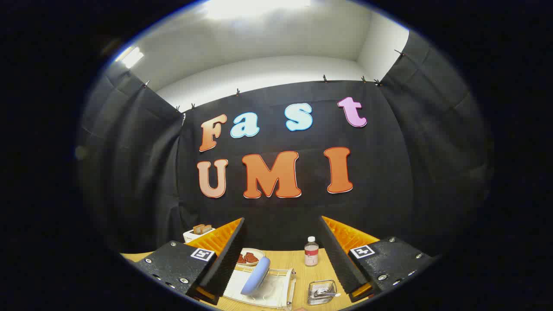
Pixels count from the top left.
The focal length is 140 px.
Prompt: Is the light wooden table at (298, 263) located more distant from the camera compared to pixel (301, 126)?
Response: no

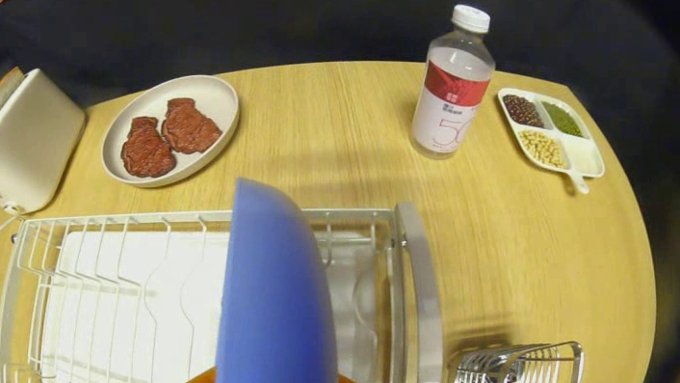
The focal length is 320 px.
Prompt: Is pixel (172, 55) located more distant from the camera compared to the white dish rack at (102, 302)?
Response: yes

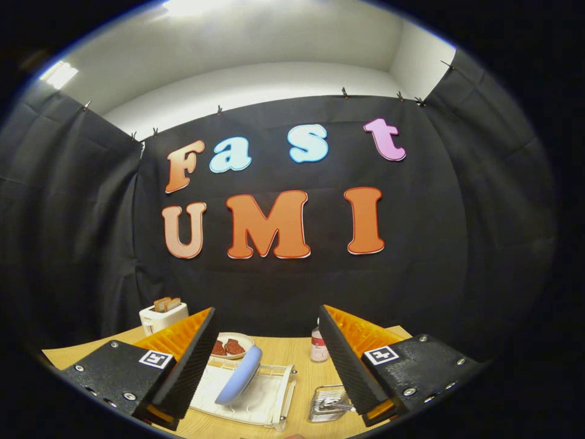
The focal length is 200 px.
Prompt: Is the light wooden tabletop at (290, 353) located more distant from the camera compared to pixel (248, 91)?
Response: no

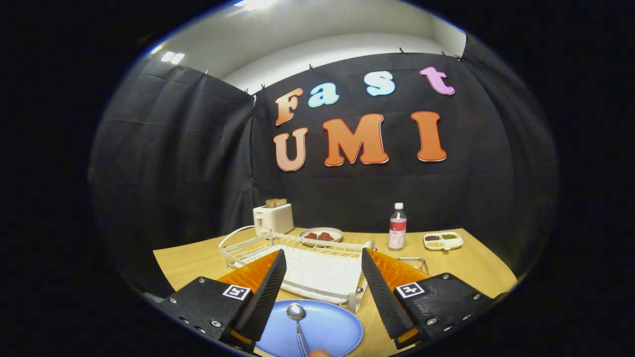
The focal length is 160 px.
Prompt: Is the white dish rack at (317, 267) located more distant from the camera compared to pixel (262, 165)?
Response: no

